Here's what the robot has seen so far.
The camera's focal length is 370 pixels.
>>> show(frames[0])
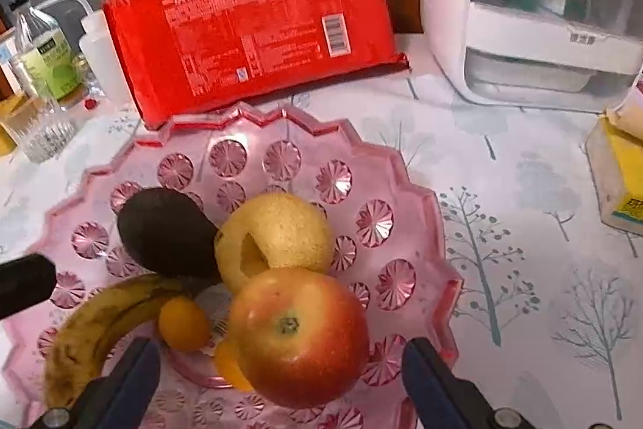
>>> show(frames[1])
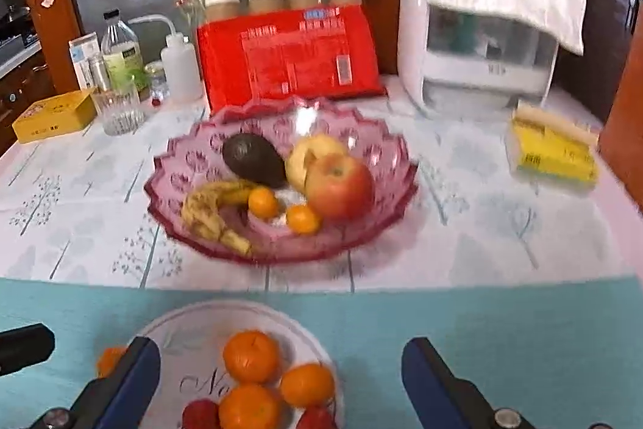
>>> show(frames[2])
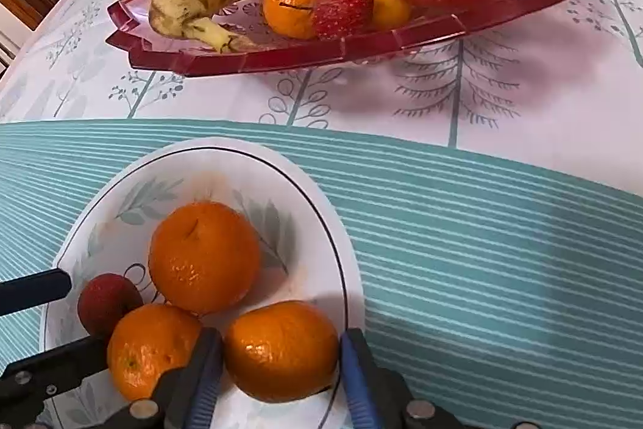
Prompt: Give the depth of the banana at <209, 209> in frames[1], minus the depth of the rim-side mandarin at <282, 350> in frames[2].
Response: 221 millimeters.

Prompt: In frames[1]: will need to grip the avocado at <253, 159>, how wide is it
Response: About 54 millimeters.

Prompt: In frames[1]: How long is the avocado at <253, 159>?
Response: About 77 millimeters.

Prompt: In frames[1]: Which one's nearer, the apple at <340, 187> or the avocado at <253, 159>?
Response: The apple.

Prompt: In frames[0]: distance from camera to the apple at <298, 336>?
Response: About 155 millimeters.

